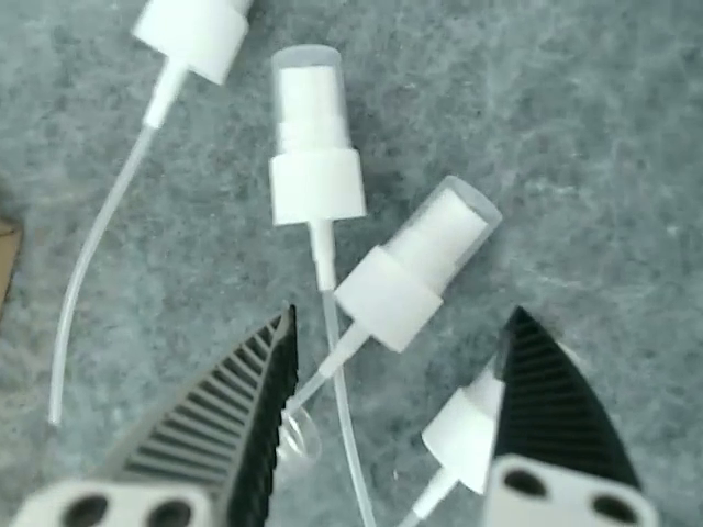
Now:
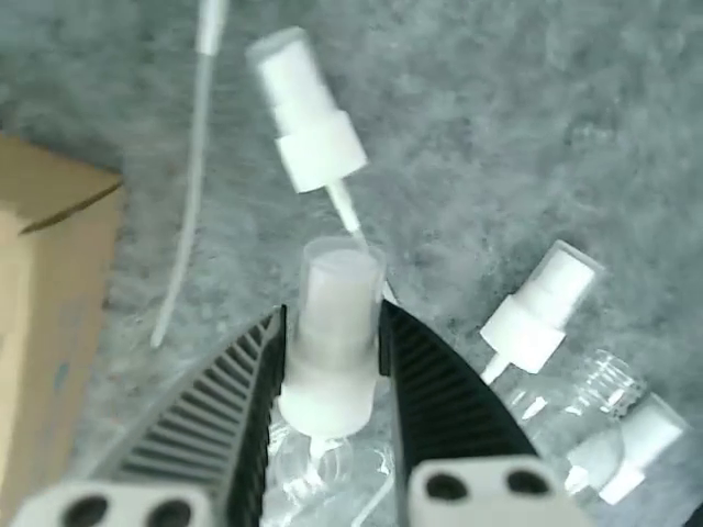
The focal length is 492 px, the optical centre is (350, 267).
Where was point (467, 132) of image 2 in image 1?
[398, 188]
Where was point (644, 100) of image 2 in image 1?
[602, 156]
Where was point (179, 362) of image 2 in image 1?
[68, 458]
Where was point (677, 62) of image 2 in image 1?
[636, 112]
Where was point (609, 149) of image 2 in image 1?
[567, 213]
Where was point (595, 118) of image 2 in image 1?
[546, 175]
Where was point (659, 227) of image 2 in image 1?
[643, 312]
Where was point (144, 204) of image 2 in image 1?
[40, 261]
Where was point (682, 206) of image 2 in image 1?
[669, 286]
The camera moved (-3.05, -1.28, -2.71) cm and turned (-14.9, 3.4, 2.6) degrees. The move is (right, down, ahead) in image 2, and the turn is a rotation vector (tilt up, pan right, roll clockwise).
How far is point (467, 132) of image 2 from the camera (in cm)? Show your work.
Same point in image 1: (398, 188)
Lens distortion: small
Without the rotation = (398, 188) rotated by (14.9, -3.4, -2.6) degrees = (364, 47)
Disparity in x = 364 - 467 = -103 px
Pixels from centre = 364 - 350 = 14 px
Depth = (focal length × move right - pixels from centre × move ahead) / disparity = (492 × (-3.05) - 14 × (-2.71)) / (-103) = (-1500.6 - (-37.94)) / (-103) = -1462.66 / (-103) = 14.2 cm
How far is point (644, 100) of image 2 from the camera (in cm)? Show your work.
Same point in image 1: (602, 156)
Lens distortion: small
Without the rotation = (602, 156) rotated by (14.9, -3.4, -2.6) degrees = (581, 3)
Disparity in y = 3 - 100 = -97 px
Pixels from centre = 3 - 267 = -264 px
Depth = (focal length × move down - pixels from centre × move ahead) / disparity = (492 × (-1.28) - (-264) × (-2.71)) / (-97) = (-629.76 - 715.44) / (-97) = -1345.2 / (-97) = 13.9 cm
